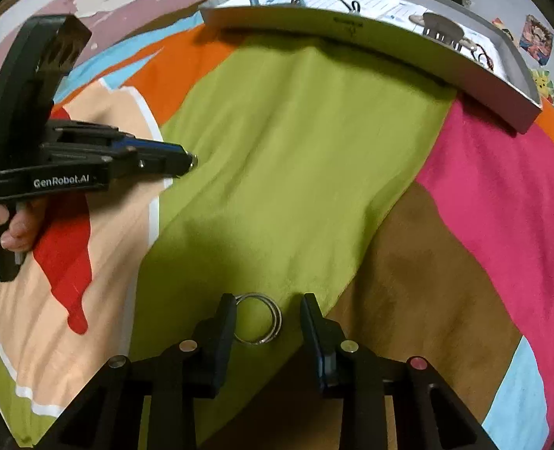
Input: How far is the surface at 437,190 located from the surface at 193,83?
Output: About 9.2 inches.
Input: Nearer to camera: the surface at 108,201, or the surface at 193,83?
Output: The surface at 108,201.
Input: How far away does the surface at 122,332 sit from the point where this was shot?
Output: About 4.3 inches.
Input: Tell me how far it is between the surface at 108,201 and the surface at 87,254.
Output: About 1.7 inches.
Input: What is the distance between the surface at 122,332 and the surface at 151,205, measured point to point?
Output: About 3.5 inches.
